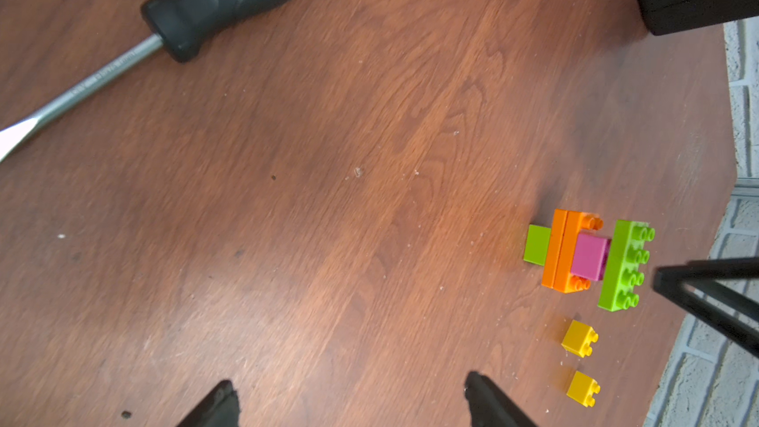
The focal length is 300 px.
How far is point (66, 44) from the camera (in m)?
0.112
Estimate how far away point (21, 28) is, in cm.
10.6
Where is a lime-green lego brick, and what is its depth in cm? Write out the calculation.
Location: (633, 233)
Edge pixels: (616, 310), (636, 222)
Apparent size = sqrt((636 - 616)^2 + (310 - 222)^2) = 90 px
Physical size: about 6.7 cm
Distance = focal length * physical size / apparent size = 300 * 6.7 / 90 = 22.3 cm
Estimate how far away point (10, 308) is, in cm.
11.5
